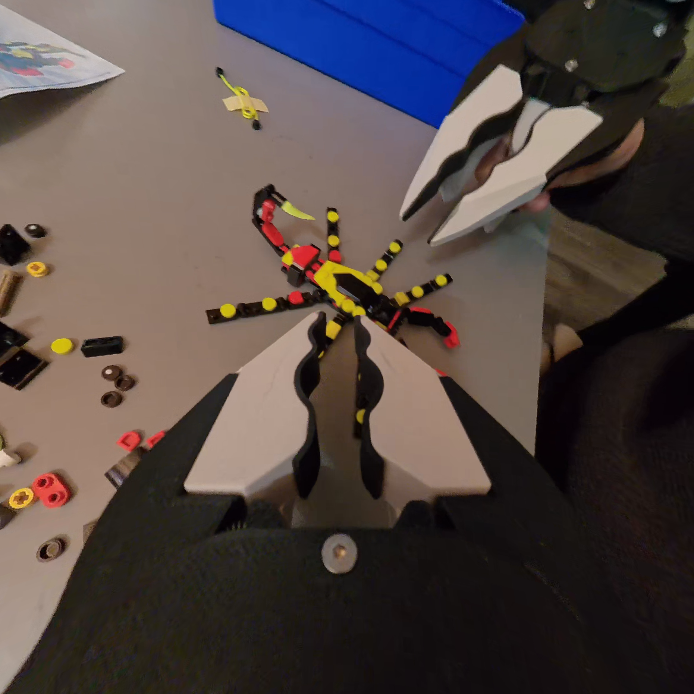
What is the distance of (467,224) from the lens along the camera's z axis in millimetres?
171

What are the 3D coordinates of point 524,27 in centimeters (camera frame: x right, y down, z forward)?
(10.5, -18.8, 17.8)

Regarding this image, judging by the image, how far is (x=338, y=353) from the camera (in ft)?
0.632

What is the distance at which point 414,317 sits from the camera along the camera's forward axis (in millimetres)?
202

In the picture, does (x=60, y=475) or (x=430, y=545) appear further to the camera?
(x=60, y=475)

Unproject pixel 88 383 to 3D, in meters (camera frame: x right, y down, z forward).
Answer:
(-0.127, 0.018, 0.148)

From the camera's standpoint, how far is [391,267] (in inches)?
9.26

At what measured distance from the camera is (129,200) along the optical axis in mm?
195

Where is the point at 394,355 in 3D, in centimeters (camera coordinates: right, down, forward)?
(1.7, 0.3, 10.5)

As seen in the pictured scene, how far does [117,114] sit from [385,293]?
9.26 inches

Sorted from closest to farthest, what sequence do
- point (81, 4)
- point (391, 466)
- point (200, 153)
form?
point (391, 466), point (200, 153), point (81, 4)

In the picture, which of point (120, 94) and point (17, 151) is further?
point (120, 94)

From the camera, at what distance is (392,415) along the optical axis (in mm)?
82

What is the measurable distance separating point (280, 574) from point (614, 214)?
1.128 feet

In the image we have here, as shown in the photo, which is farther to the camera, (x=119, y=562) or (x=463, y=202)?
(x=463, y=202)

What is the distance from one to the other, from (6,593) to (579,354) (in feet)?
1.320

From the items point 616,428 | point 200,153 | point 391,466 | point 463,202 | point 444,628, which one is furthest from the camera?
point 200,153

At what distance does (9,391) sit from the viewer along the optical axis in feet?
0.450

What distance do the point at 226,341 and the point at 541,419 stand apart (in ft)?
0.799

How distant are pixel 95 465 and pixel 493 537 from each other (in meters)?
0.163

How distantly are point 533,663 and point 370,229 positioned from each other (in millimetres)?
248

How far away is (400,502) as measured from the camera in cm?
7.2

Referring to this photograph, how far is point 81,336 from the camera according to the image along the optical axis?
15.5 cm
